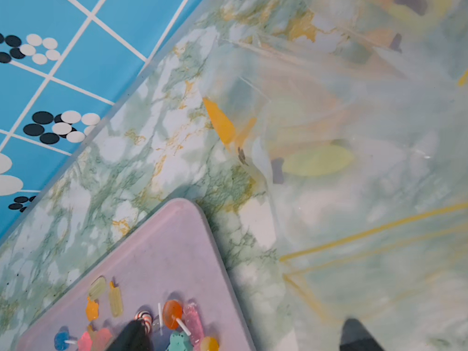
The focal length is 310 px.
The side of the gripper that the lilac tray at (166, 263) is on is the left.
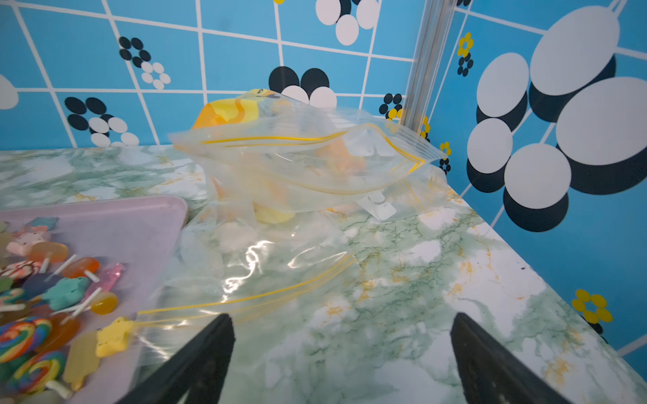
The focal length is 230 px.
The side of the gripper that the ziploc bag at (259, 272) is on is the left.
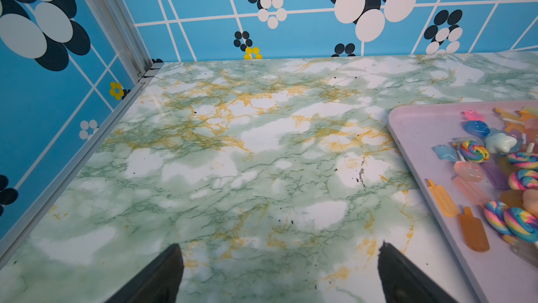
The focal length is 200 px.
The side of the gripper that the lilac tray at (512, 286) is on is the right.
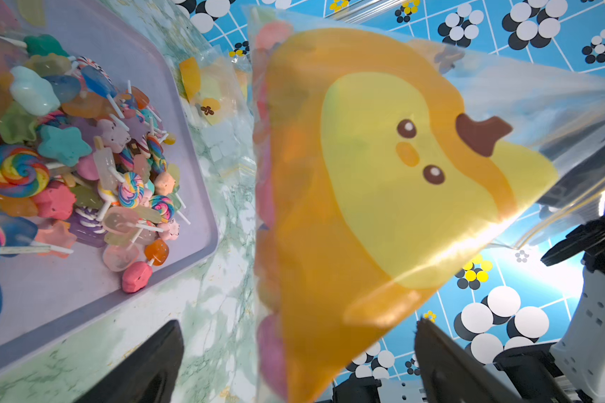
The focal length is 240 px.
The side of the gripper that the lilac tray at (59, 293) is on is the left.
